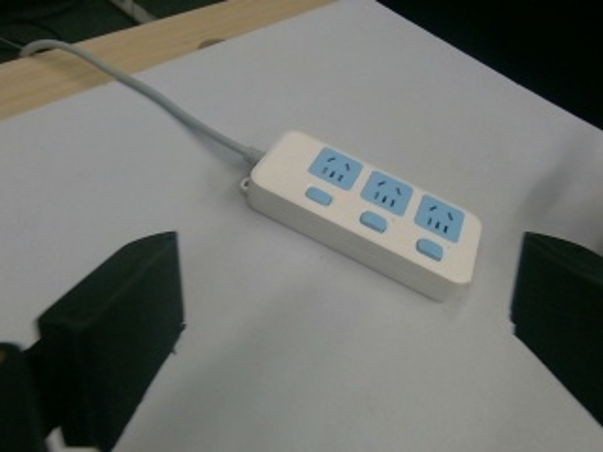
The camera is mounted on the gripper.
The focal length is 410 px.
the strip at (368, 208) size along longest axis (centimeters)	16.7
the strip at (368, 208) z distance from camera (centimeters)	28.8
